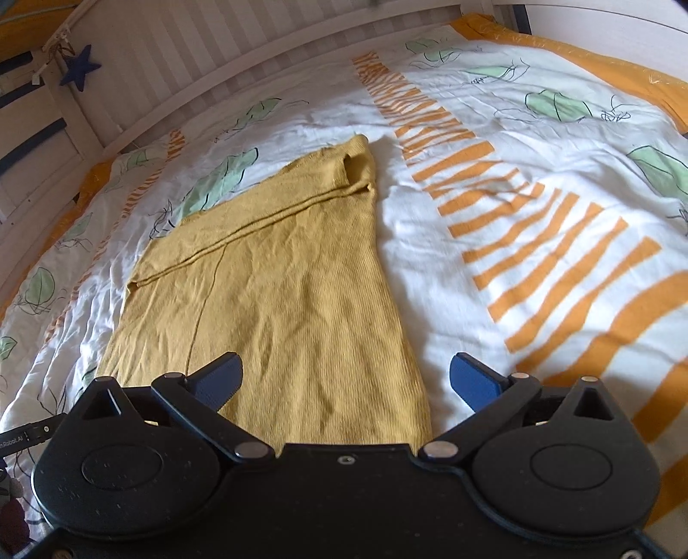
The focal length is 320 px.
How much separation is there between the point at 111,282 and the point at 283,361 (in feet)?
1.565

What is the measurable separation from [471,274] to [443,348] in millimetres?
63

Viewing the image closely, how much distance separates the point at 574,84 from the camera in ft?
1.197

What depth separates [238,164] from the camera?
59.6cm

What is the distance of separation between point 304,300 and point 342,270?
39mm

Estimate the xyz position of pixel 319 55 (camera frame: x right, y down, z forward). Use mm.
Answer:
(-114, -894, 1037)

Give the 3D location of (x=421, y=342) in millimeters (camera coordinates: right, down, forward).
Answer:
(45, 37, 190)

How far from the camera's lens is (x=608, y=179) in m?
0.170

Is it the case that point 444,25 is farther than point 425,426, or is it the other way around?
point 444,25

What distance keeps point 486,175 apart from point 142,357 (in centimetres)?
40.3

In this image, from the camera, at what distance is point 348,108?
0.617 meters

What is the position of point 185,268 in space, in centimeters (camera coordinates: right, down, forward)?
(-21.9, -1.8, 39.6)

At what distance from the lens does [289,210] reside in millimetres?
369

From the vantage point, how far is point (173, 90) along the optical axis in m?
1.071

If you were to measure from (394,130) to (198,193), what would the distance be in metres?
0.440

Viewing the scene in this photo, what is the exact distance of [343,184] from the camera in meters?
0.354

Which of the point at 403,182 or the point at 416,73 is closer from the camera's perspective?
the point at 403,182

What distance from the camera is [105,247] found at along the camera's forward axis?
2.195 feet

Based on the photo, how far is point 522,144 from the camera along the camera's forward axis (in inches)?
10.96

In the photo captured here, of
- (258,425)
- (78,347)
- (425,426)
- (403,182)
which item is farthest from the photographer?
(78,347)

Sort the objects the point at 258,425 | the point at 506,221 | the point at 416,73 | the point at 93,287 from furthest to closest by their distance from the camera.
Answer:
the point at 416,73 → the point at 93,287 → the point at 506,221 → the point at 258,425

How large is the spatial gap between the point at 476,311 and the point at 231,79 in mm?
1367

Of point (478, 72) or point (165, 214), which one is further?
point (165, 214)
